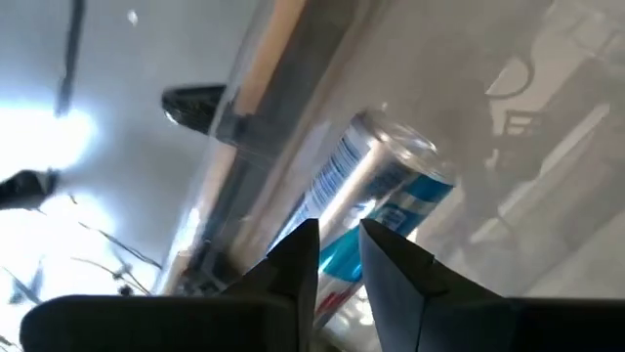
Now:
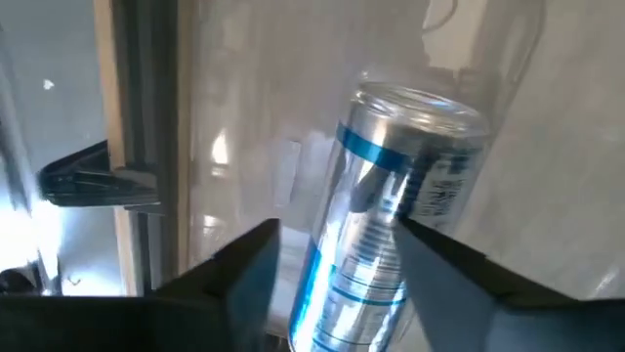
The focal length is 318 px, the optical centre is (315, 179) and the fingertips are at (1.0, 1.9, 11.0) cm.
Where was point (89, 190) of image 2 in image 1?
[203, 118]
